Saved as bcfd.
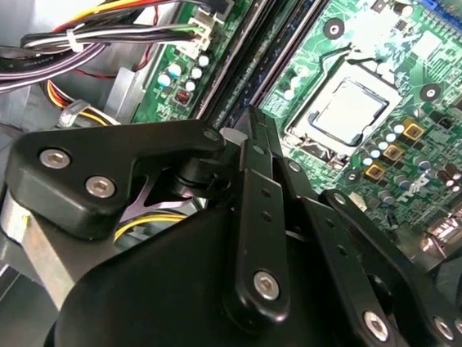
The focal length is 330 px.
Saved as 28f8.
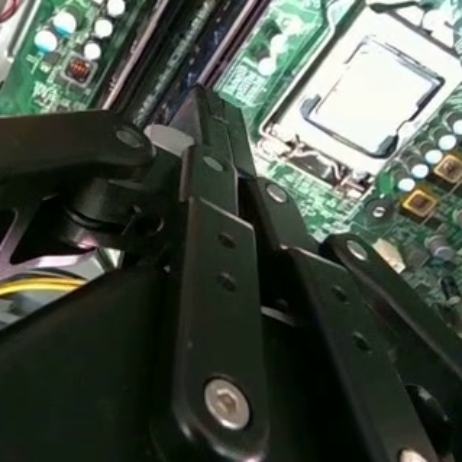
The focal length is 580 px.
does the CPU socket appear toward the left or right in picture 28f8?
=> Right
